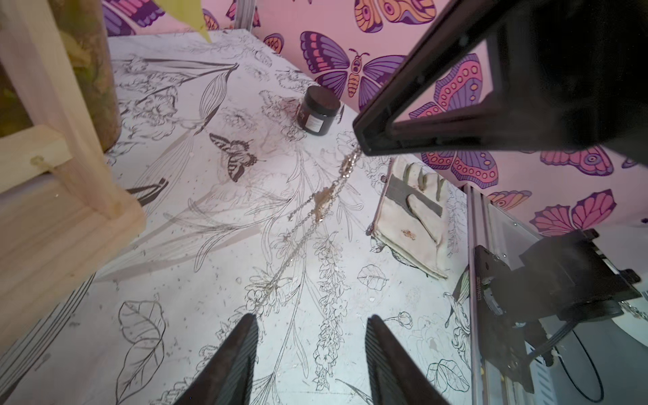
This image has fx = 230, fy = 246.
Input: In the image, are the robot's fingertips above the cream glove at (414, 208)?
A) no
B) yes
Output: A)
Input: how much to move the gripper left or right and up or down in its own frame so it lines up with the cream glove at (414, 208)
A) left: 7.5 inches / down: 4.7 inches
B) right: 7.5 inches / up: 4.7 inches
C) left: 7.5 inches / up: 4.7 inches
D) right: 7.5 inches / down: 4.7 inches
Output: D)
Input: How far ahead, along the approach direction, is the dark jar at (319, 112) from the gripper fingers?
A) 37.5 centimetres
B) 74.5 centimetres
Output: A)
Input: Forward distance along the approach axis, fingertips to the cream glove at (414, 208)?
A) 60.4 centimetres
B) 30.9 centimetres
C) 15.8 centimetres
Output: B)
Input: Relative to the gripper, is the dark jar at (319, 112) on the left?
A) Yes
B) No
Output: B)
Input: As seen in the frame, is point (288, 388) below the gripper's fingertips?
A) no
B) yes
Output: B)
